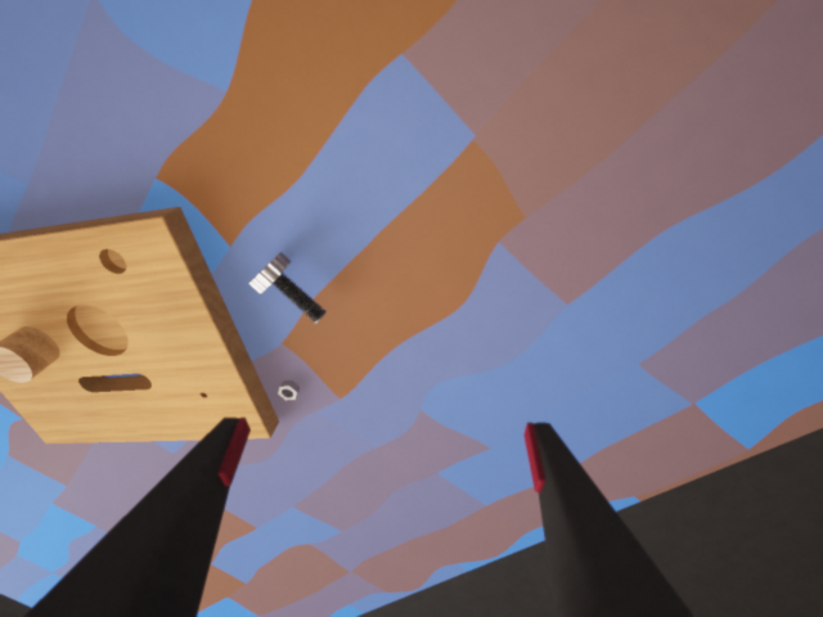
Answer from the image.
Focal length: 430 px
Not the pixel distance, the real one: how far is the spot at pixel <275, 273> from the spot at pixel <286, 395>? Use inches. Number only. 3.3
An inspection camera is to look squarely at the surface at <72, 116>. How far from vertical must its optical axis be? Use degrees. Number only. 0
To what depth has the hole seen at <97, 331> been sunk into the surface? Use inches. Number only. 0.2
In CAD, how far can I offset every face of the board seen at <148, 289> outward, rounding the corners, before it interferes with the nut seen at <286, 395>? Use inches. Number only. 0.4
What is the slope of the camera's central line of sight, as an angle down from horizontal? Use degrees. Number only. 57
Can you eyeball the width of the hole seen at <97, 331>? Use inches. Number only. 1.2
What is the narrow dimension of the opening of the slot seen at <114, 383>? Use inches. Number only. 0.5
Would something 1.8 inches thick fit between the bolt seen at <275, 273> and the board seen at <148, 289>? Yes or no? No.
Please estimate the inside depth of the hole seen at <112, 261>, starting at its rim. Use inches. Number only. 0.2
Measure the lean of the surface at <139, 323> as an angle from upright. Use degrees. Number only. 90
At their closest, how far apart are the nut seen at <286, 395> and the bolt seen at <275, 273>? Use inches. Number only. 2.0
